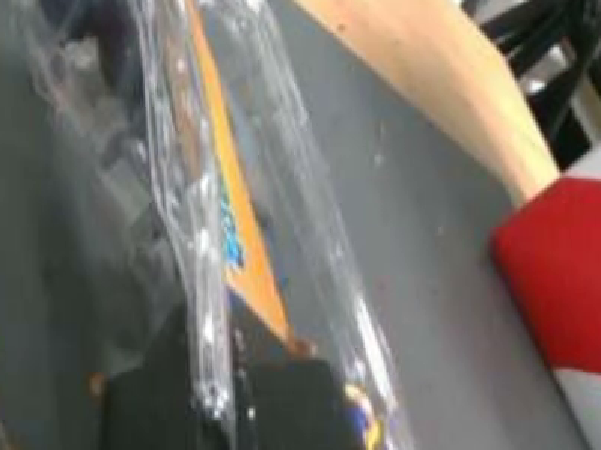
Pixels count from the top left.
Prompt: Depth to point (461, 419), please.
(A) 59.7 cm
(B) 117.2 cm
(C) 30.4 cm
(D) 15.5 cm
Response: C

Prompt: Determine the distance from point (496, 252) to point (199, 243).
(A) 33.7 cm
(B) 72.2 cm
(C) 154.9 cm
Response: A

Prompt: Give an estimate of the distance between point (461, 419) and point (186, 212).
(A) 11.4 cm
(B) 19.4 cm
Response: B

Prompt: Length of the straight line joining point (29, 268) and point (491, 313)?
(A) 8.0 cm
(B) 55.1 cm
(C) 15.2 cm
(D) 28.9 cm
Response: D

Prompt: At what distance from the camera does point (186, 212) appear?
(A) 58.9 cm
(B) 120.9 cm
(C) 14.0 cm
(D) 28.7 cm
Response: C

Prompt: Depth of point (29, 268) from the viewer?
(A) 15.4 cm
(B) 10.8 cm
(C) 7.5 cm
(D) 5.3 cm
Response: A

